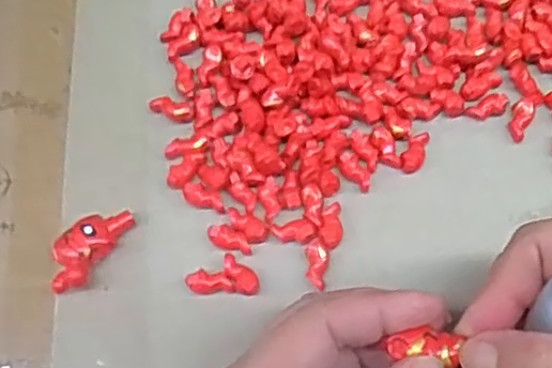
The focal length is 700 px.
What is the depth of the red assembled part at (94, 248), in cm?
26.7
